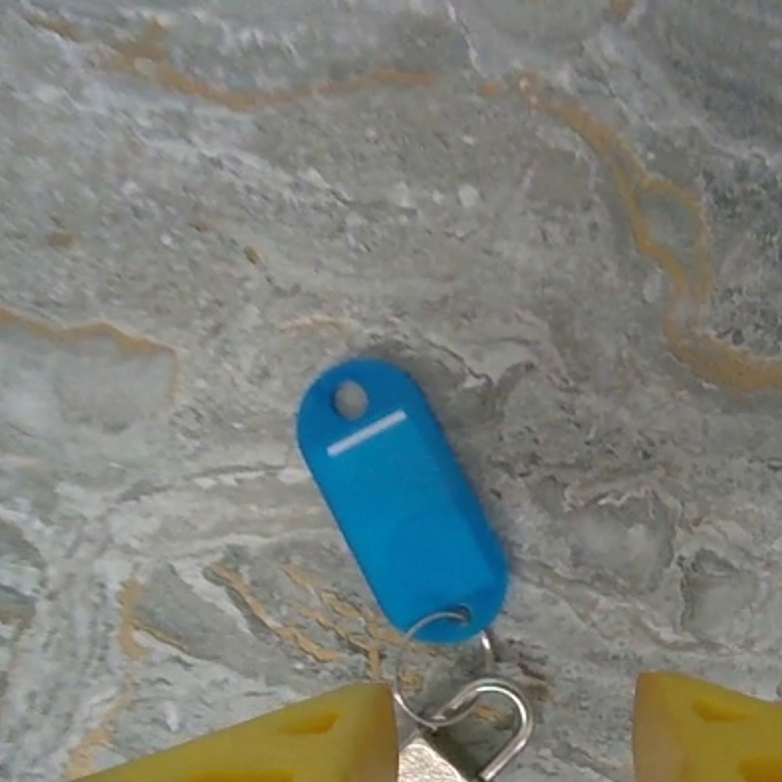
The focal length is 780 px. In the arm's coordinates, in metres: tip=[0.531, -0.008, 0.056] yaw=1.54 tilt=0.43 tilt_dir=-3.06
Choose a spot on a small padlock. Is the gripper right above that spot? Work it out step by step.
Small padlock: at (447, 775)
Where the gripper would land: (524, 632)
Gap right in the image ≈ -0.012 m
Gap up in the image ≈ -0.021 m
Image right, in the arm's axes = (cos(yaw), sin(yaw)) = (cos(1.54), sin(1.54)) = (0.031, 1.000)
Image up, in the arm's axes = (-sin(yaw), cos(yaw)) = (-1.000, 0.031)
Move = gap right × image right + gap up × image up = -0.012 × (0.031, 1.000) + (-0.021) × (-1.000, 0.031) = (0.021, -0.013) m
New position = tip + move = (0.531, -0.008) + (0.021, -0.013) = (0.552, -0.021) m
Length of the move = √(0.021² + (-0.013)²) = 0.025 m
Lined up (within 0.02 m)? 0.025 ≥ 0.02, so no
